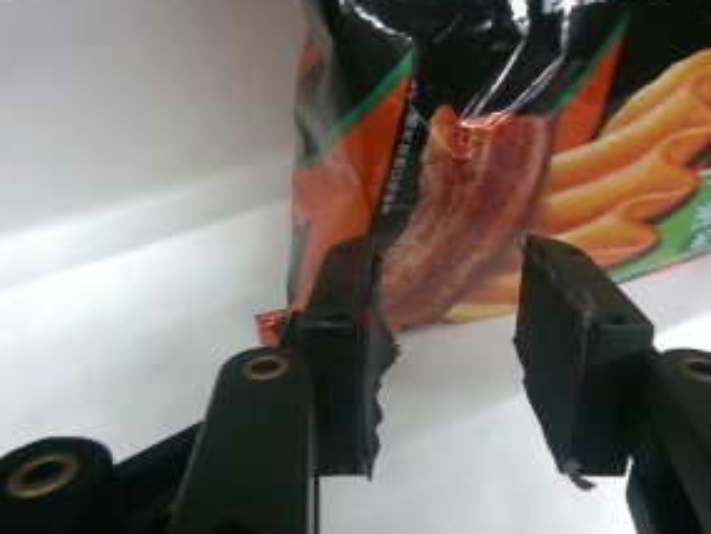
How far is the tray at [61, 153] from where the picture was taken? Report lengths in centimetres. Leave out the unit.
17.2
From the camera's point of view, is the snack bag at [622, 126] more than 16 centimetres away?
No
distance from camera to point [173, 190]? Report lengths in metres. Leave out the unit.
0.195
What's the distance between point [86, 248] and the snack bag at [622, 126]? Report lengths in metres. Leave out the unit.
0.167
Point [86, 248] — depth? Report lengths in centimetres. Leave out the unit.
18.7
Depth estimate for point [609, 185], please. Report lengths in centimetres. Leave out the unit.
12.1
